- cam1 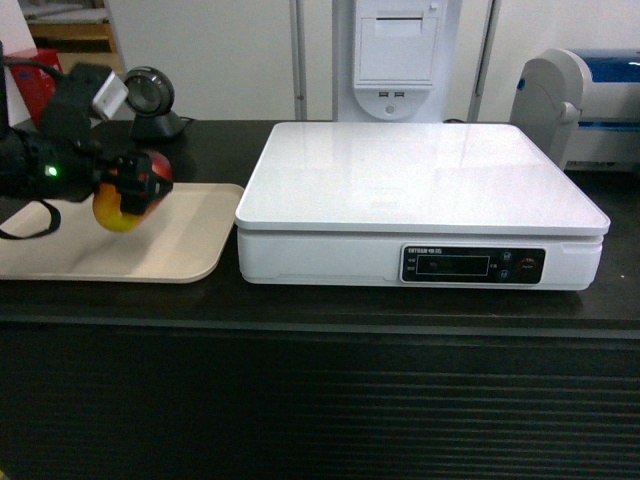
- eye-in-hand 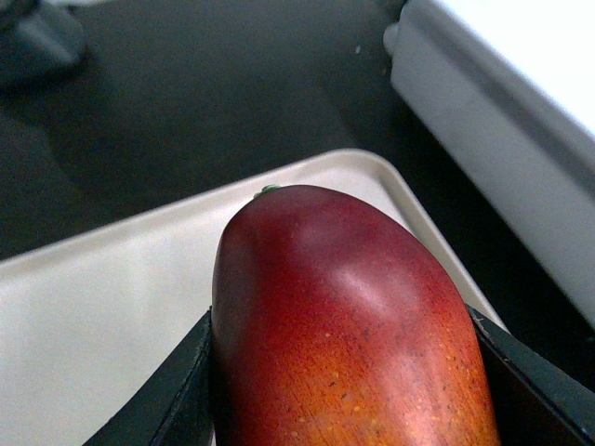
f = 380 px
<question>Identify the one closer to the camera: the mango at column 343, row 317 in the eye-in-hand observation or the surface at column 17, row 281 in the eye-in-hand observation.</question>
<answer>The mango at column 343, row 317 in the eye-in-hand observation.</answer>
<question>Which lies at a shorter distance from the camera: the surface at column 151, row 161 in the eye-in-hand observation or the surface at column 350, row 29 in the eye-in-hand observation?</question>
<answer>The surface at column 151, row 161 in the eye-in-hand observation.</answer>
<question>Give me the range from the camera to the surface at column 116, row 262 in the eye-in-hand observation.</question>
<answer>8.7 inches.</answer>
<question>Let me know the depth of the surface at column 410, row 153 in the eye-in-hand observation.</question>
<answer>9.8 inches.</answer>
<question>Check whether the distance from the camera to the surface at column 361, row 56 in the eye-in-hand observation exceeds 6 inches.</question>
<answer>Yes.</answer>
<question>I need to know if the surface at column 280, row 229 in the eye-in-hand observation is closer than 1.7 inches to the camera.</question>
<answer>No.</answer>
